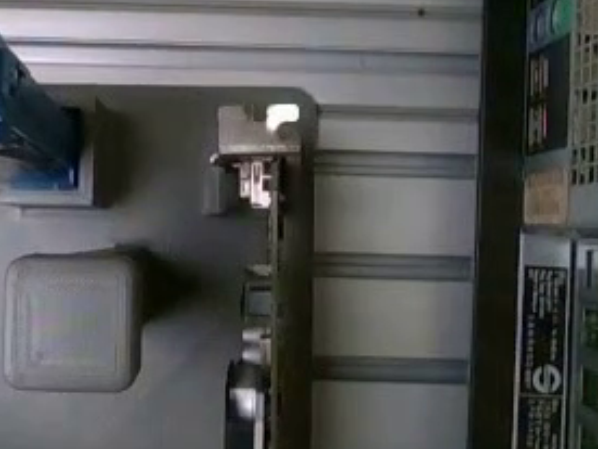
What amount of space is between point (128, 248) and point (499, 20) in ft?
0.528

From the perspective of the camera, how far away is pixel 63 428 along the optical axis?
31.5 centimetres

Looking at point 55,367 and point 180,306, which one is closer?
point 55,367

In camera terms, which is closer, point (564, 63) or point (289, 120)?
point (289, 120)

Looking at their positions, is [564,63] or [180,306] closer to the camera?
[564,63]

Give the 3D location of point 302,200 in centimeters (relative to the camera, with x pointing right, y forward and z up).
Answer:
(0.1, 32.4, 0.9)

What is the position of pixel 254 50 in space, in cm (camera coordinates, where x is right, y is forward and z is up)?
(-1.8, 33.1, 6.8)

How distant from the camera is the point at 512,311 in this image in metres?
0.321

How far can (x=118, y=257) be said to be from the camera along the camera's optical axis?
182mm

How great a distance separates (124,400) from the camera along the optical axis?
0.317 m

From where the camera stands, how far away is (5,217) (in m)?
0.314

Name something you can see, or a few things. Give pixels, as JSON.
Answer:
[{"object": "gpu", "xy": [265, 389]}]

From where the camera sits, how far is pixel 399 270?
1.103ft

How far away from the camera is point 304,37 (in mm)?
334

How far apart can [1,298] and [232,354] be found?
0.090 m

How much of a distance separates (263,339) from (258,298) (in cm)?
1.2

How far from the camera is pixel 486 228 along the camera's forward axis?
321mm

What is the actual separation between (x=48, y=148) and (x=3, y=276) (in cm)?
9.2
